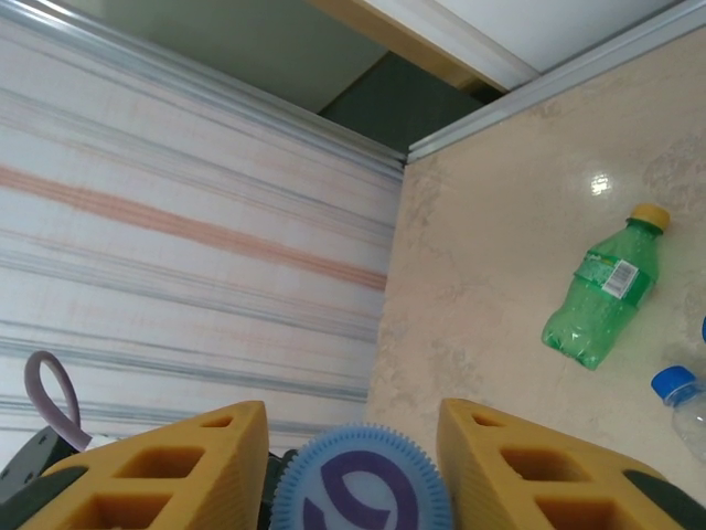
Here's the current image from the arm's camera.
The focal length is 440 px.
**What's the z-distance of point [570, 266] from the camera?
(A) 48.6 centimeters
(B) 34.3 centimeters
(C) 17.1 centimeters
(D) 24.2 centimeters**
A

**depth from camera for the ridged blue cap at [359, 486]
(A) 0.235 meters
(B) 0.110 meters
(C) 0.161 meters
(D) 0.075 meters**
D

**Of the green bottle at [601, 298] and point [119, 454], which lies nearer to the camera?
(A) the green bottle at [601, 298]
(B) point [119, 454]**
B

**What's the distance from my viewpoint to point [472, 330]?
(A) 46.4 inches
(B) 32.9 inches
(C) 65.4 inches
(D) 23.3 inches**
D

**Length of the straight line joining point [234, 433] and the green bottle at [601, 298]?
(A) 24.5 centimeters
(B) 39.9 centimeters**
B

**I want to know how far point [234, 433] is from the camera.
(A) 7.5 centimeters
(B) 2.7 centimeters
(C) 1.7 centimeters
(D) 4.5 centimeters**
A

